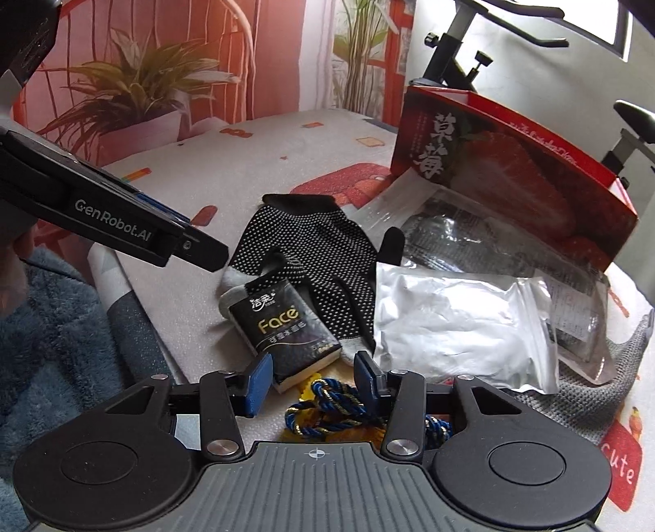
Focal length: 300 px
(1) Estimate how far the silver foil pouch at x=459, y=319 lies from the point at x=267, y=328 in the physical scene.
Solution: 5.4 inches
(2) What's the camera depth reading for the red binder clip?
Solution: not in frame
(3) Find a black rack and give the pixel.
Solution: black rack not found
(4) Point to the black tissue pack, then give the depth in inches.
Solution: x=283, y=327, 7.4 inches
